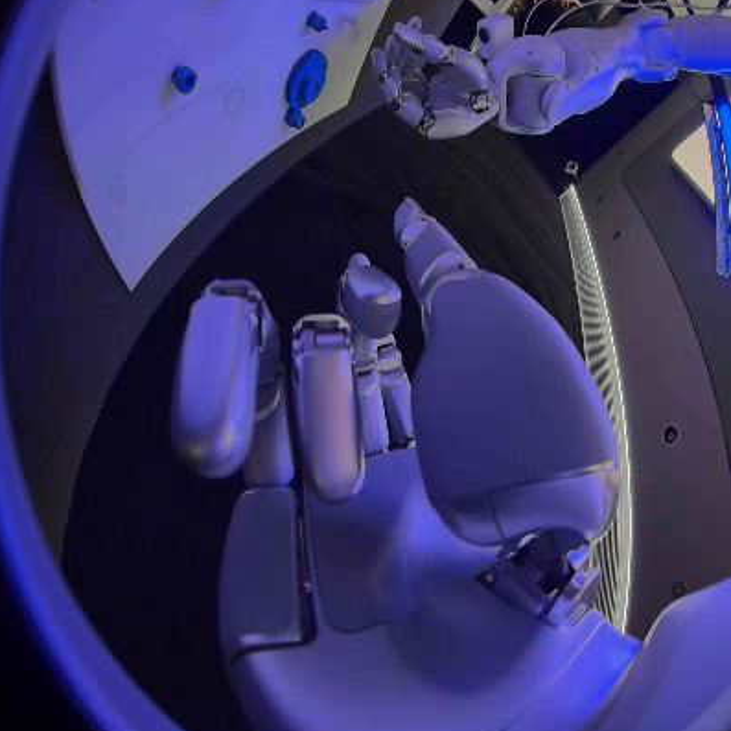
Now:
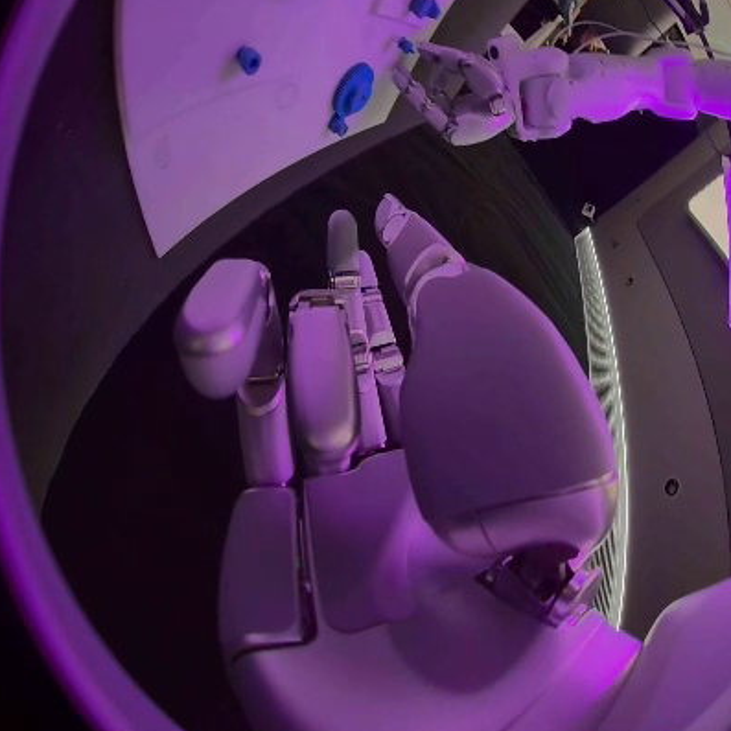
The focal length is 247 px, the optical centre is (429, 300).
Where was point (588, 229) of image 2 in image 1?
[572, 187]
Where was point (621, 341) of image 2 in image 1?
[612, 295]
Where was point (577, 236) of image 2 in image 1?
[562, 195]
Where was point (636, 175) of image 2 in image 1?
[617, 129]
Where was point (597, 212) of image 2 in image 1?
[580, 169]
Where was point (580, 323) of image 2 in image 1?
[570, 281]
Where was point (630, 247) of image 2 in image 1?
[616, 201]
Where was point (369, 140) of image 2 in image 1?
[334, 126]
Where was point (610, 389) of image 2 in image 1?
[604, 346]
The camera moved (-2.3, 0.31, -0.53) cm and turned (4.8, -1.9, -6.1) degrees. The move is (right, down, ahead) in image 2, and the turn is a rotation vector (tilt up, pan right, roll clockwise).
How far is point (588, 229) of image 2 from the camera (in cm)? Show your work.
In image 1: (572, 187)
Lens distortion: too large to triangulate
Estimated depth ≈ 286.6 cm
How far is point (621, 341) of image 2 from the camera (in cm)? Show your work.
In image 1: (612, 295)
Lens distortion: too large to triangulate
Estimated depth ≈ 169.1 cm
